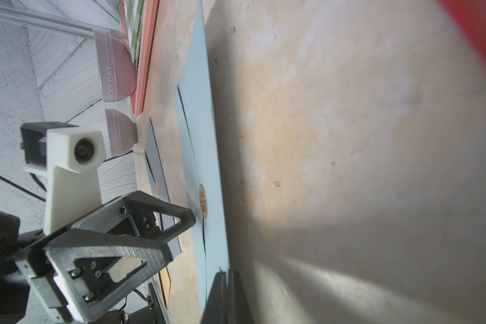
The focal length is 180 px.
**Tell me if the green checked cloth at (135, 17) is further right than the fingers.
A) Yes B) No**
B

**How far must I push the gripper forward so the fingertips line up with the green checked cloth at (135, 17)?
A) 0.224 metres B) 0.372 metres**
A

**Along the gripper frame's vertical axis, how far is the green checked cloth at (135, 17) from where the gripper points?
A) 0.148 metres down B) 0.148 metres up**
B

